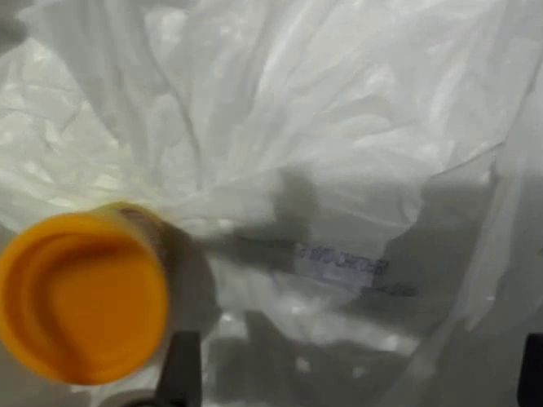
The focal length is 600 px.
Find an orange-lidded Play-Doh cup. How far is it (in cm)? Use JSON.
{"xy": [92, 313], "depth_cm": 17.3}
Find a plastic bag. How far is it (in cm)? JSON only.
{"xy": [248, 96], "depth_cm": 20.1}
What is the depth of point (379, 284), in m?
0.213
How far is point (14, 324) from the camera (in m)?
0.173
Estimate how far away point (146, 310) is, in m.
0.172
